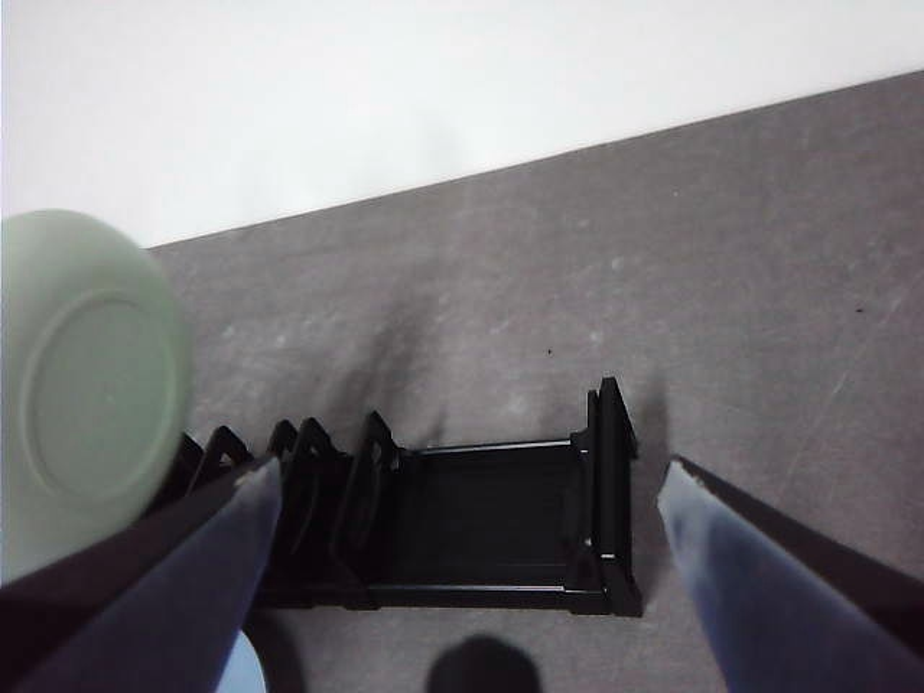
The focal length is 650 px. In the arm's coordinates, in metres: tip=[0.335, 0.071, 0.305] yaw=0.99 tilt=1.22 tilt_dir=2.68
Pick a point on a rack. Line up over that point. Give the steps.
Rack: at (477, 521)
Spot straight below the gripper: below the image
Offset right in the image: about -0.083 m
Offset up in the image: about 0.168 m
Image right, in the arm's axes = (cos(yaw), sin(yaw)) = (cos(0.99), sin(0.99)) = (0.549, 0.836)
Image up, in the arm's axes = (-sin(yaw), cos(yaw)) = (-0.836, 0.549)
Move = offset right * image right + offset up * image up = -0.083 * (0.549, 0.836) + 0.168 * (-0.836, 0.549) = (-0.186, 0.023) m
Goal = tip + move = (0.335, 0.071) + (-0.186, 0.023) = (0.149, 0.094) m
Length of the move = sqrt((-0.186)^2 + 0.023^2) = 0.187 m
Lined up before moving (within 0.02 m)? 0.187 >= 0.02, so no
